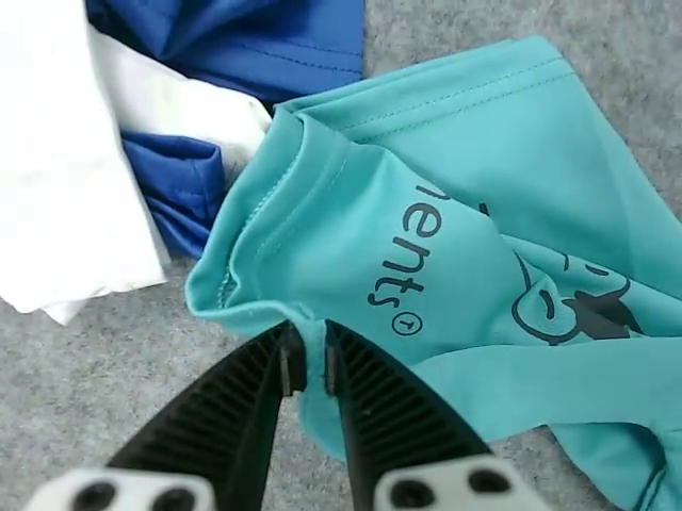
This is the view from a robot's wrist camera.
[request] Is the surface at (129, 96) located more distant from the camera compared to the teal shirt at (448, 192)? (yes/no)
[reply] No
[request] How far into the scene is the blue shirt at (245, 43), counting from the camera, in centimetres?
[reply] 16
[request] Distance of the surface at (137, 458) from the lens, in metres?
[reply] 0.08
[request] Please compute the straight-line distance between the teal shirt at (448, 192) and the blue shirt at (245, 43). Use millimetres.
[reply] 85
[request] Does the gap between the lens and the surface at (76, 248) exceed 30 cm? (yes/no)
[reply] No
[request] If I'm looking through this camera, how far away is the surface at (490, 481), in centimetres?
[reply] 7
